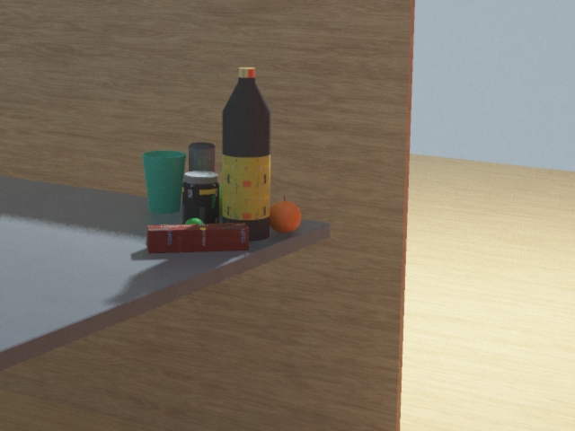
<question>How far into the scene is the box at 197,238, counting from the camera? Measure in m. Round it.</question>
<answer>About 2.3 m.</answer>
<question>Checking: how far is the bottle at 246,157 from my camera right now? Measure in m. Round it.</question>
<answer>About 2.3 m.</answer>
<question>Between the bottle at 246,157 and the cup at 163,180, what's the distance? Measure in m. Round it.</question>
<answer>About 0.3 m.</answer>
<question>camera to the cup at 163,180 distance pls
Measure in m. Round it.</question>
<answer>About 2.6 m.</answer>
<question>Is the point at 204,137 nearer the camera than the point at 60,262, or is it the reverse?</question>
<answer>The point at 60,262.</answer>
